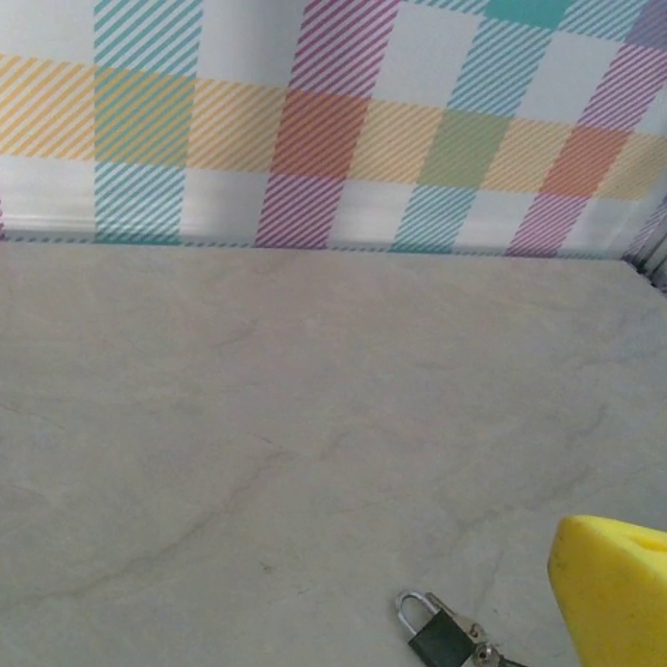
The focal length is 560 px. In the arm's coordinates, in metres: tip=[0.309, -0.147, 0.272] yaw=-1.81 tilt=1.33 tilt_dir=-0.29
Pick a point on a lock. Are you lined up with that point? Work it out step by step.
Lock: at (442, 645)
Spot straight below the gripper: below the image
Offset right in the image ~ 0.157 m
Offset up in the image ~ 0.085 m
Image right, in the arm's axes = (cos(yaw), sin(yaw)) = (cos(-1.81), sin(-1.81)) = (-0.237, -0.972)
Image up, in the arm's axes = (-sin(yaw), cos(yaw)) = (0.972, -0.237)
Move = offset right * image right + offset up * image up = 0.157 * (-0.237, -0.972) + 0.085 * (0.972, -0.237) = (0.045, -0.173) m
New position = tip + move = (0.309, -0.147) + (0.045, -0.173) = (0.354, -0.320) m
Distance to move = sqrt(0.045**2 + (-0.173)**2) = 0.179 m
Lined up (within 0.02 m)? 0.179 >= 0.02, so no
